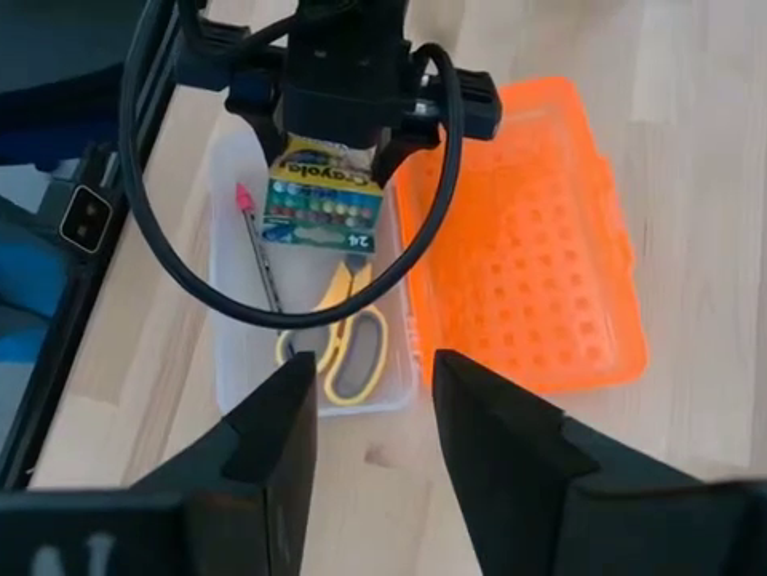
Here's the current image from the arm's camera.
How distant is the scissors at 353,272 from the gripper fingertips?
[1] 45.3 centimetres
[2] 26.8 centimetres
[2] 26.8 centimetres
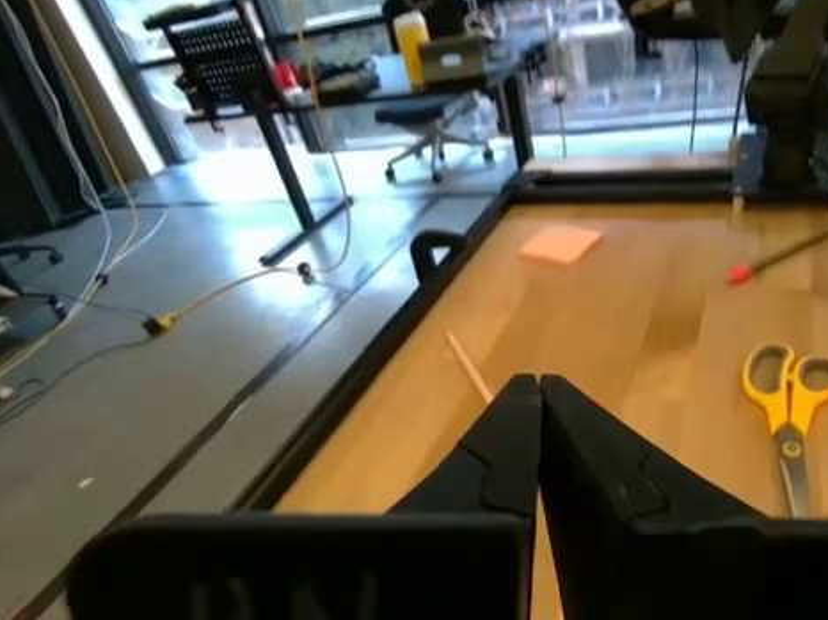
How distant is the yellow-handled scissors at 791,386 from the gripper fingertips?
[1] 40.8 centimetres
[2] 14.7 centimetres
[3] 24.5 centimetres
[1] 40.8 centimetres
